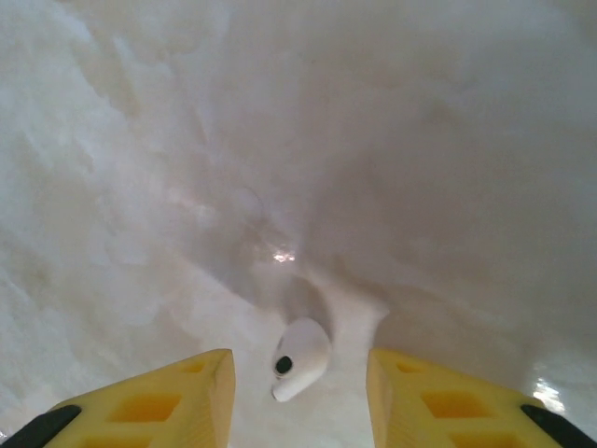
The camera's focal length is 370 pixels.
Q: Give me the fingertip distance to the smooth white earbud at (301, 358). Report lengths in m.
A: 0.003 m.
